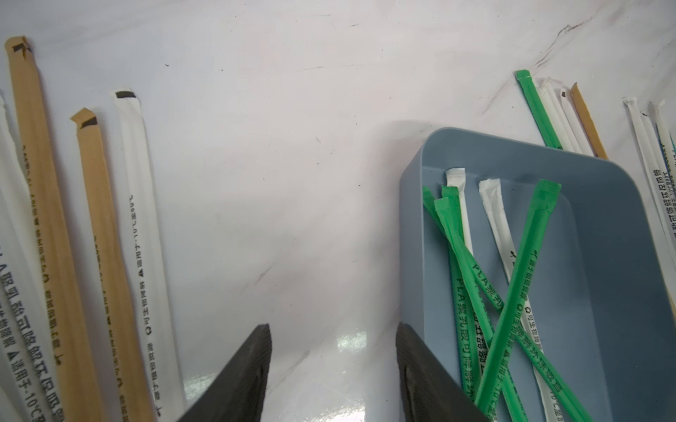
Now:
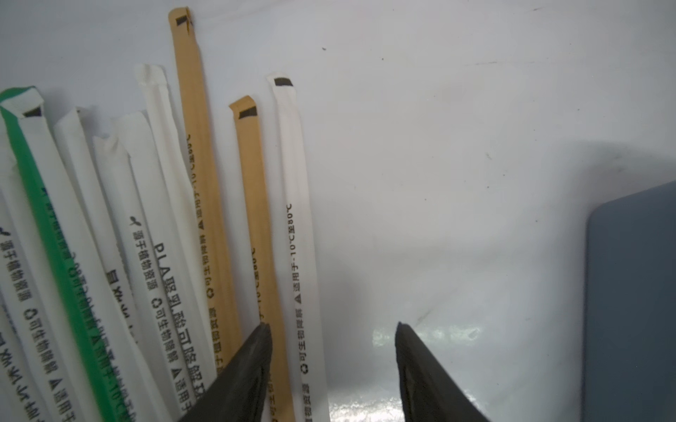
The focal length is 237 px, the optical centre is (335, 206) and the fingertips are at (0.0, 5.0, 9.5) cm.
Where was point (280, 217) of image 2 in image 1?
[123, 207]
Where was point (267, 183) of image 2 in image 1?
[111, 181]
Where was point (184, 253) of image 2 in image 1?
[21, 247]
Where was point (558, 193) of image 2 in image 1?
[376, 162]
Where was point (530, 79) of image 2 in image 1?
[350, 78]
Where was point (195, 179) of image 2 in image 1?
[30, 183]
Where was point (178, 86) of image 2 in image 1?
[14, 104]
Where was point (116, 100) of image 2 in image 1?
out of view
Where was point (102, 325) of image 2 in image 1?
out of view
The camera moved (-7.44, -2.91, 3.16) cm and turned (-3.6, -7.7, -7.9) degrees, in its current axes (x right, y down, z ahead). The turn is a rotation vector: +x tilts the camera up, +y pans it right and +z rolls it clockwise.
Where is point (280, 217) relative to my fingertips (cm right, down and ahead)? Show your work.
In image 1: (123, 207)
Lens distortion: small
With the camera's turn undone = (123, 207) rotated by (3.6, 7.7, 7.9) degrees = (176, 168)
Shift in x = 176 - 280 = -104 px
Pixels from centre = 176 - 335 = -159 px
Depth = (focal length * move right - pixels from centre * move ahead) / shift = (237 * (-7.44) - (-159) * 3.16) / (-104) = (-1763.28 - (-502.44)) / (-104) = -1260.84 / (-104) = 12.1 cm
Right of the camera = (x - centre x) * depth / focal length = (280 - 335) * 12.1 / 237 = -2.8 cm
Down from the camera = (y - centre y) * depth / focal length = (217 - 206) * 12.1 / 237 = 0.6 cm
Offset = (right, down, depth) - fingertips = (-2.8, 0.6, 12.1) - (0.0, 5.0, 9.5) = (-2.8, -4.4, 2.6) cm
Between the fingers? no
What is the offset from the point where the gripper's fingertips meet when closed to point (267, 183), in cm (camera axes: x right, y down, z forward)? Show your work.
In image 1: (111, 181)
Lens distortion: small
With the camera's turn undone = (111, 181) rotated by (3.6, 7.7, 7.9) degrees = (168, 144)
Shift in x = 168 - 267 = -99 px
Pixels from centre = 168 - 335 = -167 px
Depth = (focal length * move right - pixels from centre * move ahead) / shift = (237 * (-7.44) - (-167) * 3.16) / (-99) = (-1763.28 - (-527.72)) / (-99) = -1235.56 / (-99) = 12.5 cm
Right of the camera = (x - centre x) * depth / focal length = (267 - 335) * 12.5 / 237 = -3.6 cm
Down from the camera = (y - centre y) * depth / focal length = (183 - 206) * 12.5 / 237 = -1.2 cm
Offset = (right, down, depth) - fingertips = (-3.6, -1.2, 12.5) - (0.0, 5.0, 9.5) = (-3.6, -6.2, 3.0) cm
Between the fingers? no
